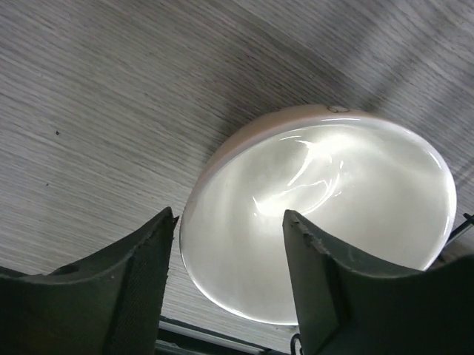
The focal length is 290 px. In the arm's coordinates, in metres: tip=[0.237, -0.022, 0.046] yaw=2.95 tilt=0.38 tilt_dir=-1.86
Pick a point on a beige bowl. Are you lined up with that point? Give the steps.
Beige bowl: at (364, 177)
Where the gripper would land: (230, 208)
Offset right in the picture ~ 0.070 m
Offset up in the picture ~ 0.016 m
Picture right, in the arm's axes = (cos(yaw), sin(yaw)) = (cos(2.95), sin(2.95)) = (-0.982, 0.190)
Picture up, in the arm's axes = (-sin(yaw), cos(yaw)) = (-0.190, -0.982)
Move = offset right * picture right + offset up * picture up = 0.070 * (-0.982, 0.190) + 0.016 * (-0.190, -0.982) = (-0.072, -0.002) m
Goal = tip + move = (0.237, -0.022) + (-0.072, -0.002) = (0.165, -0.024) m
Length of the move = sqrt((-0.072)**2 + (-0.002)**2) = 0.072 m
Lined up (within 0.02 m)? 0.072 >= 0.02, so no
